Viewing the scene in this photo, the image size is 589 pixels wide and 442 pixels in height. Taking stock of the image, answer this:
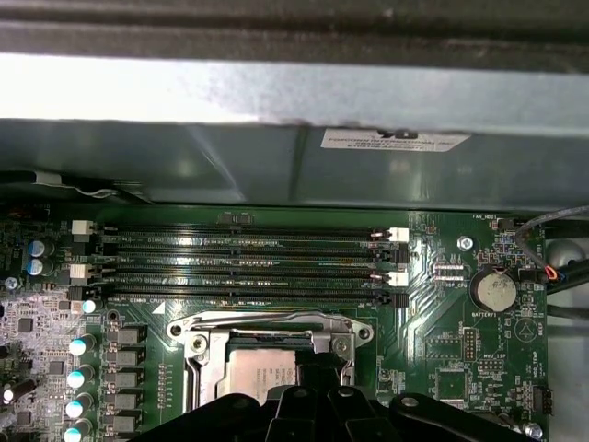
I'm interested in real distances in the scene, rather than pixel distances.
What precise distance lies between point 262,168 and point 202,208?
0.282 feet

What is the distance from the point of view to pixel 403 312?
0.608 ft

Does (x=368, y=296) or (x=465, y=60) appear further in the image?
(x=368, y=296)

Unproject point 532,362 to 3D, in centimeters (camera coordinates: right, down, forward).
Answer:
(12.3, 7.0, 18.6)

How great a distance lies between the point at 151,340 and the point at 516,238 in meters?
0.186

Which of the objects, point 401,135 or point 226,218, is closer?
point 401,135

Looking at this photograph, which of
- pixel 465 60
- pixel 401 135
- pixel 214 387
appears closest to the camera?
pixel 465 60

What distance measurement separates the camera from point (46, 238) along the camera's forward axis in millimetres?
182

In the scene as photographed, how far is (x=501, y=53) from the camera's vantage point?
0.127ft

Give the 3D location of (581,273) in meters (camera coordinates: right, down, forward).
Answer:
(0.158, 0.026, 0.198)

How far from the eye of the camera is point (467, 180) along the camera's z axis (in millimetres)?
116

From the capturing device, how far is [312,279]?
0.183 m

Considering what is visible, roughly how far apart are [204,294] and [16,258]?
0.097 meters

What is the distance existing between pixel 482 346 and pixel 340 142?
15.8cm

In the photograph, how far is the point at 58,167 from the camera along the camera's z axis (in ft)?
0.427

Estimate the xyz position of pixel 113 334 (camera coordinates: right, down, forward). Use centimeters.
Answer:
(-9.0, 5.4, 18.0)

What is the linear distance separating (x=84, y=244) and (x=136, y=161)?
0.076 m

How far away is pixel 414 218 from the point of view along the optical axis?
0.188 m

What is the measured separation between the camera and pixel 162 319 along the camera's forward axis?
181mm

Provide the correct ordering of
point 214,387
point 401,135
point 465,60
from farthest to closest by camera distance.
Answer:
point 214,387
point 401,135
point 465,60

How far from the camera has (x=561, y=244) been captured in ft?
0.673

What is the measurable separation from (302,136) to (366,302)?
12.4 cm
